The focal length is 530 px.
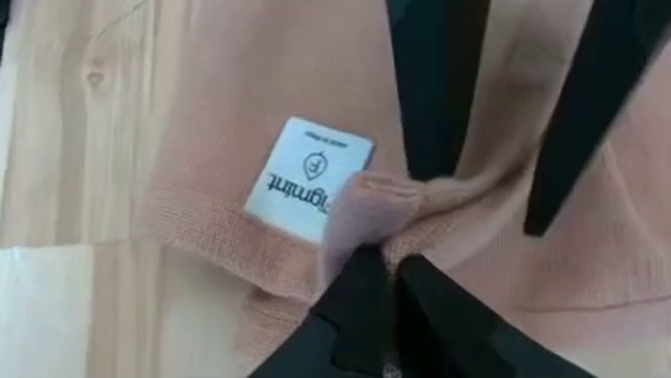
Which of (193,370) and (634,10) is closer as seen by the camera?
(634,10)

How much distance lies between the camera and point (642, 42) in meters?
0.080

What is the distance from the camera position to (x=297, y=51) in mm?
192

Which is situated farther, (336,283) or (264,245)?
(264,245)

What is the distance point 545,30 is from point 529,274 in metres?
0.089

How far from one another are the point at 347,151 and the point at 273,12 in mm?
62

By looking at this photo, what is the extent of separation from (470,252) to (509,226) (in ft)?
0.056

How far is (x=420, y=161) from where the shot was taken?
10.4 centimetres

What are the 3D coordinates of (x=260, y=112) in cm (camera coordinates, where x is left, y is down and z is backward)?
(2.6, -2.7, -18.3)

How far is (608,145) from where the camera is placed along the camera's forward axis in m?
0.187

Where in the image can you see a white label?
[307,177]

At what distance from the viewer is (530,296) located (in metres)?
0.169

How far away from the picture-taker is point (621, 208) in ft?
0.578

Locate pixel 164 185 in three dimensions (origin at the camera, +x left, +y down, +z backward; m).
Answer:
(0.055, -0.001, -0.169)

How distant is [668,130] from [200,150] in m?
0.170

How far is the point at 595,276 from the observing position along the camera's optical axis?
0.171 m

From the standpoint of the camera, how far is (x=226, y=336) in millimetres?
161
